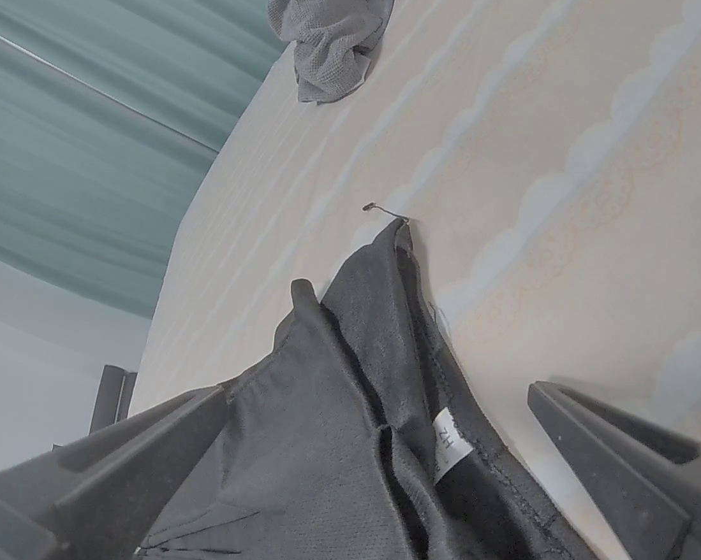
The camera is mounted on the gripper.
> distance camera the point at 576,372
about 0.090 m
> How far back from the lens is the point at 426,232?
about 0.162 m
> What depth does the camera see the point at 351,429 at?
about 0.141 m
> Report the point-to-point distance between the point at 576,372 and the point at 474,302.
about 0.048 m
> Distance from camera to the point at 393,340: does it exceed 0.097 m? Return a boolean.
true
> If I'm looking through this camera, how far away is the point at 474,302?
about 0.129 m
